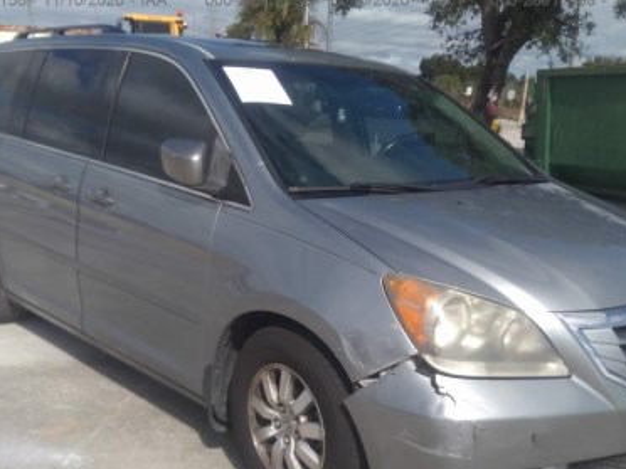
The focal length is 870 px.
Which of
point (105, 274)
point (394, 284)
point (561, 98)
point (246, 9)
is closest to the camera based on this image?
point (394, 284)

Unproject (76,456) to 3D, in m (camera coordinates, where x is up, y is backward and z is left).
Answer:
(-0.98, -3.81, 1.04)

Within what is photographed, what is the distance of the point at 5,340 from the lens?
5.40 metres

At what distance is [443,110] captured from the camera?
4554mm

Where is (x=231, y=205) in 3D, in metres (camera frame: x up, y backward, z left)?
(0.11, -3.42, 0.32)

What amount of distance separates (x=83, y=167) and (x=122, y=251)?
590 mm

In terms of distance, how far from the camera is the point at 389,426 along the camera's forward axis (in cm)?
270

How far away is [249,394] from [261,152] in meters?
0.95

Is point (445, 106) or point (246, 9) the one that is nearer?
point (445, 106)

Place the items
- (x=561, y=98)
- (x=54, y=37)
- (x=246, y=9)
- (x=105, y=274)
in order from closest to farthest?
(x=105, y=274)
(x=54, y=37)
(x=561, y=98)
(x=246, y=9)

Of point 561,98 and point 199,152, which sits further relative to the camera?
point 561,98

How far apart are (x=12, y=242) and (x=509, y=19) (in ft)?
46.4

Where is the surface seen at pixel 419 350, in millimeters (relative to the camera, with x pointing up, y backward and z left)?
(-361, -2686, -332)

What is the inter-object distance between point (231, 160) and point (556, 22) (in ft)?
50.4

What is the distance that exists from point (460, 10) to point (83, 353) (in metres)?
13.9

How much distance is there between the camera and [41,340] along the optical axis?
17.7 ft

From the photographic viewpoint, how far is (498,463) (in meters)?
2.65

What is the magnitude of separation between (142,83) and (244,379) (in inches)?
61.8

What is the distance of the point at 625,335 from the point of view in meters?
2.86

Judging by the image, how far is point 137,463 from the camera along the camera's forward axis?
3.74 metres

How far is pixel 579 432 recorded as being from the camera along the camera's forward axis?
107 inches

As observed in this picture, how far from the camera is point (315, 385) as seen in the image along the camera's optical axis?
294 cm
